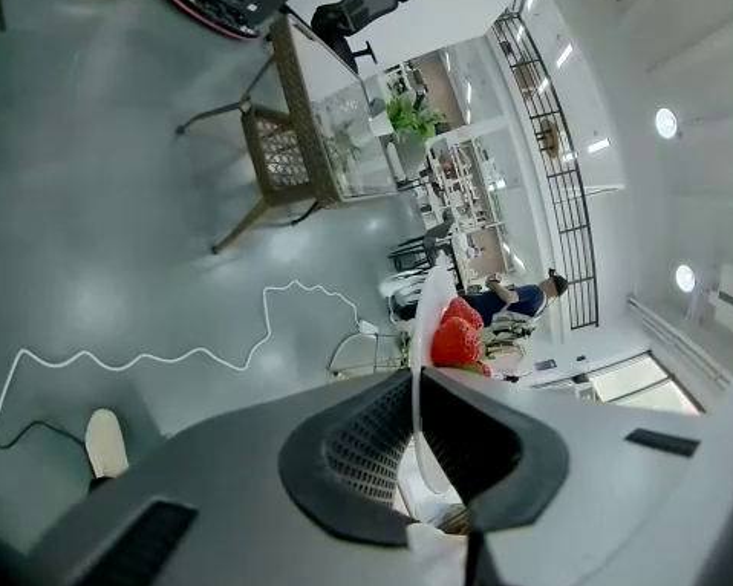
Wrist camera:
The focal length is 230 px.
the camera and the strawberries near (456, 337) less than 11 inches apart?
Yes

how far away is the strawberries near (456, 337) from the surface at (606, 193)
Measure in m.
6.413 meters

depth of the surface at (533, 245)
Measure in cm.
422.3 centimeters

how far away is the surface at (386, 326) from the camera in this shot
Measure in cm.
210.0 centimeters

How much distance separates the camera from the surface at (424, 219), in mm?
4861 millimeters

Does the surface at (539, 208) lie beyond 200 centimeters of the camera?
Yes

